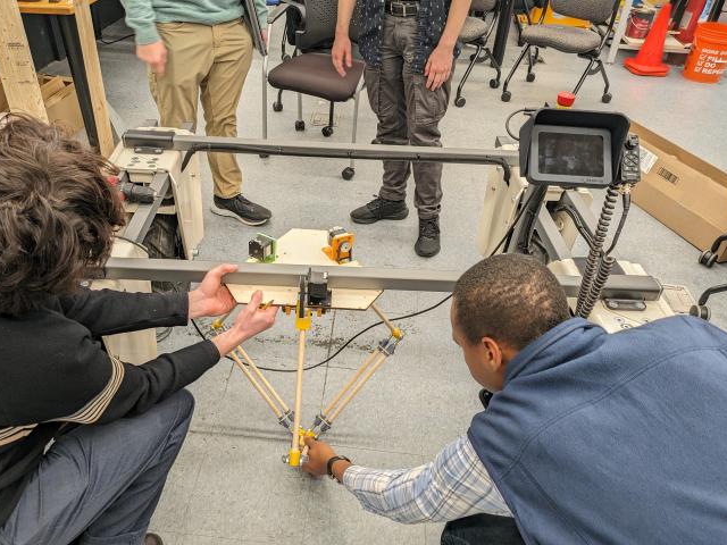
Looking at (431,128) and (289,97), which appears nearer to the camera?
(431,128)

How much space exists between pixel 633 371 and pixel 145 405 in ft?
2.92

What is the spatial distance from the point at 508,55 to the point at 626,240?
9.19 feet

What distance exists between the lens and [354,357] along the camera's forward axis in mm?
2045

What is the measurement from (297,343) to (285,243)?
1.72 feet

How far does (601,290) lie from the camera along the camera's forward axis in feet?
4.19

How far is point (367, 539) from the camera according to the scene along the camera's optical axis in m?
1.52

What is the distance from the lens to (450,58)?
7.13 feet

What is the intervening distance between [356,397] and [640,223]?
1.88m

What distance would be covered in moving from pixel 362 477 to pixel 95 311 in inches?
26.4

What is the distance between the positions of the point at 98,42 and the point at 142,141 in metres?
3.40

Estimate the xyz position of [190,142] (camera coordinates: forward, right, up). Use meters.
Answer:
(1.87, -0.57, 0.43)

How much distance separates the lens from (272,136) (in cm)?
348

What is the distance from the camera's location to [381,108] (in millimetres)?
2464

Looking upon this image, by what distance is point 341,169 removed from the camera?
10.4 feet

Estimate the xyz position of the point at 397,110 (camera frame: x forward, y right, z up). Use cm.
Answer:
(247, 14, 69)

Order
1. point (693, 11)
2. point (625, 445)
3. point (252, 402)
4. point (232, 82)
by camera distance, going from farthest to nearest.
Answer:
point (693, 11) → point (232, 82) → point (252, 402) → point (625, 445)

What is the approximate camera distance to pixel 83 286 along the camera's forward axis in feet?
4.24

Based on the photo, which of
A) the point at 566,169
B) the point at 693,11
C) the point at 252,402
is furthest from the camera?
the point at 693,11

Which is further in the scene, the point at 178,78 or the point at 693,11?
the point at 693,11

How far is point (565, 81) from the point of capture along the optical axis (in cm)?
456

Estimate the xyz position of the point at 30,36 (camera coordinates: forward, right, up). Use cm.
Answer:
(366, -216, 152)

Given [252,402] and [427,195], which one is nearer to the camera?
[252,402]
